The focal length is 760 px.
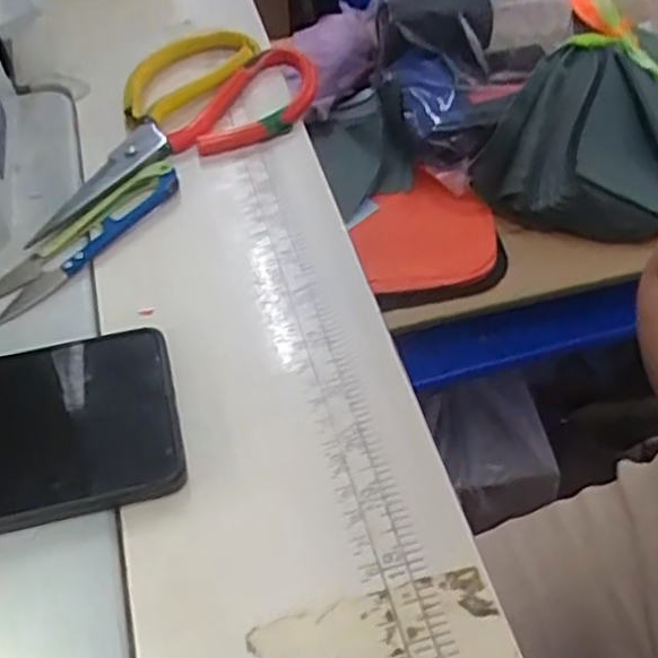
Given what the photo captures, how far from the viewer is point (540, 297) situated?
651 mm

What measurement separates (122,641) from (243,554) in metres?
0.049

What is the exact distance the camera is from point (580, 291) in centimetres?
65.6

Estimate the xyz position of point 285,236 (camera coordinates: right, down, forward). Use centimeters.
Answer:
(-2.1, -4.5, 37.2)

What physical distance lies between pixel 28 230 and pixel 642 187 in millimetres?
543

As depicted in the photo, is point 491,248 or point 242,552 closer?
point 242,552

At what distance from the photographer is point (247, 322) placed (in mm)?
339

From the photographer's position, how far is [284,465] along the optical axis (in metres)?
0.294

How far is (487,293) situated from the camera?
0.653 meters

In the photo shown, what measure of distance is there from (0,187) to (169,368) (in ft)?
0.464

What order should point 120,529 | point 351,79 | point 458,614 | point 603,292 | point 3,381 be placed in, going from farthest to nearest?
1. point 351,79
2. point 603,292
3. point 3,381
4. point 120,529
5. point 458,614

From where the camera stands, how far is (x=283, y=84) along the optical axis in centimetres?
48.0

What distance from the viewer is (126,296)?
0.347 m

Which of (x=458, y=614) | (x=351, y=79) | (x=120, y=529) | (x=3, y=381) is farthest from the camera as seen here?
(x=351, y=79)

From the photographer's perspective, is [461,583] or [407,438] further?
[407,438]

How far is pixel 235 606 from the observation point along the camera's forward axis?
0.849ft

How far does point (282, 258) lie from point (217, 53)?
0.574 feet

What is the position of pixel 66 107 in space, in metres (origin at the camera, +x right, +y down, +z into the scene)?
(-0.154, -0.129, 0.442)

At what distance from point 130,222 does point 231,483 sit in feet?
0.505

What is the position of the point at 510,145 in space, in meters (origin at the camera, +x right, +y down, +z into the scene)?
(0.166, -0.168, 0.708)

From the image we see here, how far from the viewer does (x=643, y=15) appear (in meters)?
0.874

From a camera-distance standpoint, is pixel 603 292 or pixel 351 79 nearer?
pixel 603 292

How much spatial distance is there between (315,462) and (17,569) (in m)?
0.115
